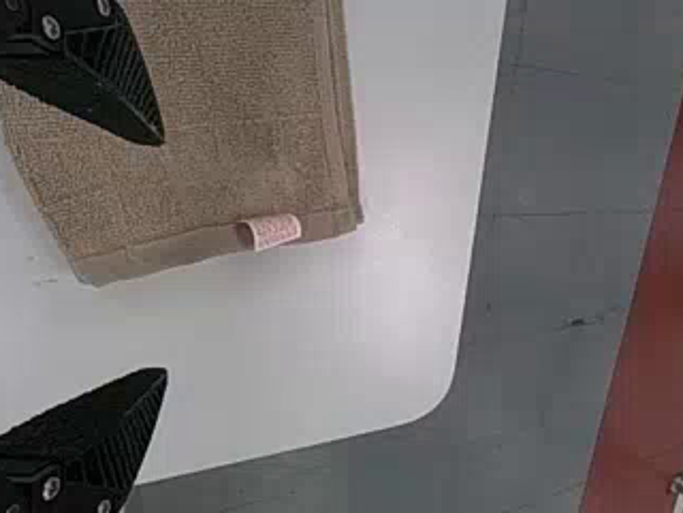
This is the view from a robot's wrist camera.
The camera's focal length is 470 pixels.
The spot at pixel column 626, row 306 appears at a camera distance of 1.83 metres.
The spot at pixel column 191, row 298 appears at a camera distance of 0.27 metres.
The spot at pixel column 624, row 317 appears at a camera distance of 1.85 metres.
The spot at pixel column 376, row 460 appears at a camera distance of 1.53 metres.
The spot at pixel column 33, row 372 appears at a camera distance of 0.25 metres.
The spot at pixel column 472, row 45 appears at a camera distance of 0.30 metres.
